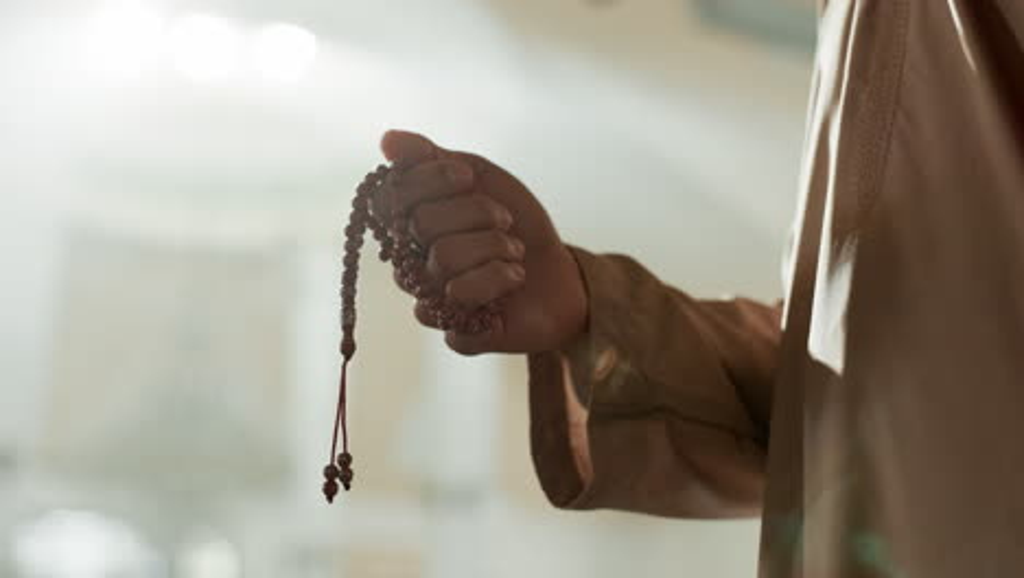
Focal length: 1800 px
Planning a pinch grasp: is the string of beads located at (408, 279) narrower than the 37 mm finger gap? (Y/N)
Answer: N
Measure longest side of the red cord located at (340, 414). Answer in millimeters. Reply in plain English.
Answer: That's around 52 mm.
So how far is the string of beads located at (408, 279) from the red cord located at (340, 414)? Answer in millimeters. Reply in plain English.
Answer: The distance is about 83 mm.
